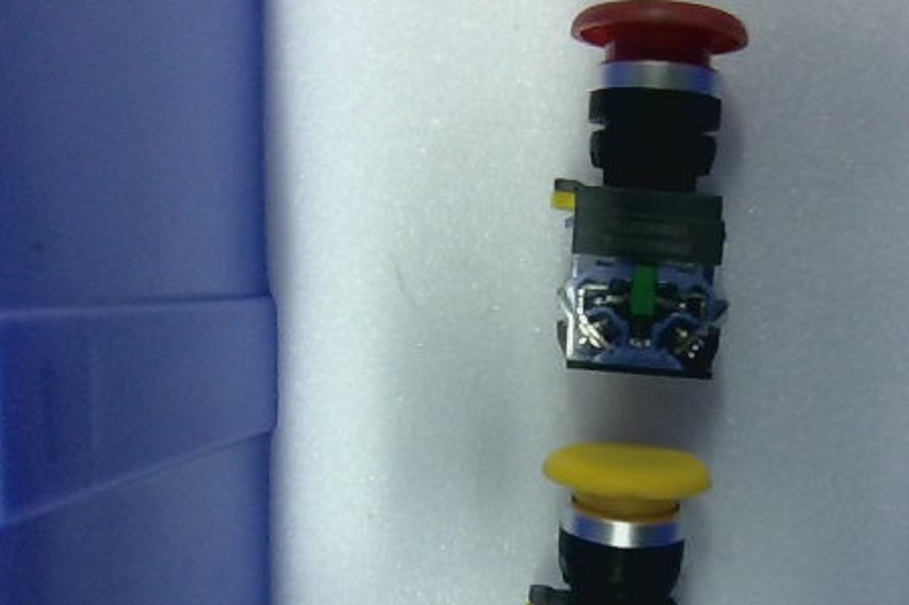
What's the span of the red-capped button along its longest direction? Round it. Approximately 4 cm.
Does a 3 cm opening suffice to grasp the red-capped button across its width? (yes/no) Yes
how far away is the red-capped button from the camera in this shot
Round it. 19 cm from the camera.
